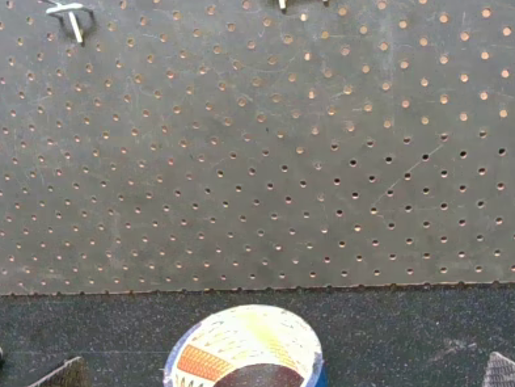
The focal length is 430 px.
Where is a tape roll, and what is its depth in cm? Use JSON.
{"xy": [243, 371], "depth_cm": 29.6}
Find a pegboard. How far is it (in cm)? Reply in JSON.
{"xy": [414, 135], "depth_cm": 29.5}
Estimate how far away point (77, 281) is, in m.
0.40
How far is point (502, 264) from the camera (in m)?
0.32
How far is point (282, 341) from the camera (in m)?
0.28
